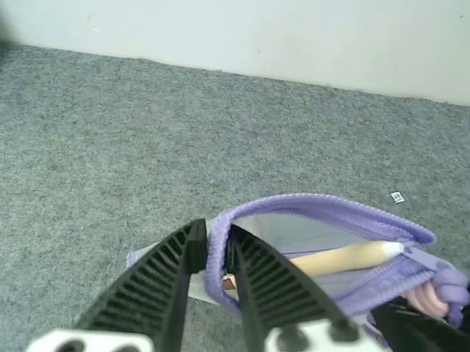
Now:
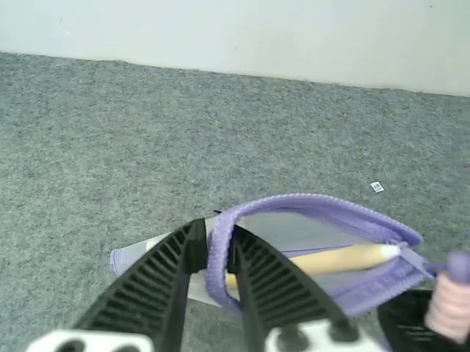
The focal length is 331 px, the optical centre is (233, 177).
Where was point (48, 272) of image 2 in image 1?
[67, 264]
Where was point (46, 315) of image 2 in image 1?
[64, 306]
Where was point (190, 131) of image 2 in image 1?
[211, 132]
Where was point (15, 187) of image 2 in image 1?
[39, 178]
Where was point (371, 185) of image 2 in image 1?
[392, 195]
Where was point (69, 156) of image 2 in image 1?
[92, 151]
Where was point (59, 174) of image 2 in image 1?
[82, 168]
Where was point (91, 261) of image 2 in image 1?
[109, 255]
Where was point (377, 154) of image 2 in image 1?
[399, 164]
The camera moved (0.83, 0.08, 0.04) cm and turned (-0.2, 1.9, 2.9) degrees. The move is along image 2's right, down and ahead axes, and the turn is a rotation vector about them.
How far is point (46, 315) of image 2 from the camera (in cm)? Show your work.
Match in image 1: (64, 306)
Lens distortion: small
With the camera's turn undone = (64, 306) rotated by (0.2, -1.9, -2.9) degrees = (57, 316)
Parallax in x = 57 - 46 = 11 px
Pixels from centre = 57 - 233 = -176 px
Depth = (focal length * move right - pixels from centre * move ahead) / parallax = (331 * 0.83 - (-176) * 0.04) / 11 = (274.73 - (-7.04)) / 11 = 281.77 / 11 = 25.6 cm
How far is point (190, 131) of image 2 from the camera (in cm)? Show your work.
Match in image 1: (211, 132)
Lens distortion: small
With the camera's turn undone = (211, 132) rotated by (0.2, -1.9, -2.9) degrees = (198, 132)
Parallax in x = 198 - 190 = 8 px, too small to triangulate
Depth by eye ≈ 34.8 cm
